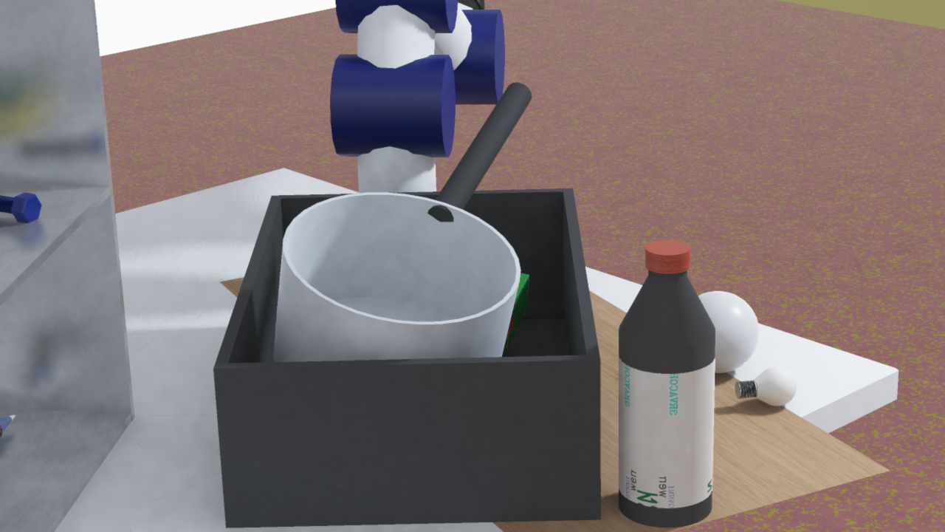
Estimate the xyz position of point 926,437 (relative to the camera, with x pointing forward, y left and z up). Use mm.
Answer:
(3426, -833, -315)

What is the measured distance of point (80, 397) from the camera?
146.9 centimetres

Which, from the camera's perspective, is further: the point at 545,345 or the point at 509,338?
the point at 545,345

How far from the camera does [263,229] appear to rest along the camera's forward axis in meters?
1.53

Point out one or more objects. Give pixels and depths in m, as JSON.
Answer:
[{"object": "pot", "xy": [401, 269], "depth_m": 1.428}, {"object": "bulb", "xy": [769, 386], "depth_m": 1.449}]

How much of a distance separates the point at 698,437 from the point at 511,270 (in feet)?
0.62

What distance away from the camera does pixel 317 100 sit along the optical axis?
579.8 centimetres

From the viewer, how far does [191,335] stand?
5.372ft

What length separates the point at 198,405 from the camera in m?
1.50

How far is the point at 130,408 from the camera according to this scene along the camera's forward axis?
4.812ft

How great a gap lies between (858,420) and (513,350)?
80.96 inches

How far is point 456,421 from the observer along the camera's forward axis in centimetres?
126.9

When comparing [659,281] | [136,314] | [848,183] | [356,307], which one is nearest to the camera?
[659,281]

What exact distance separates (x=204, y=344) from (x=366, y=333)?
1.271 ft

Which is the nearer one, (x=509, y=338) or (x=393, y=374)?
(x=393, y=374)

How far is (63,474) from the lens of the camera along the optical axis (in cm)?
136.7

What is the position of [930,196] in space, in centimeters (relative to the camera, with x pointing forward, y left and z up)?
(474.9, -116.4, 17.5)

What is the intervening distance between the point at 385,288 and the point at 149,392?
0.754ft
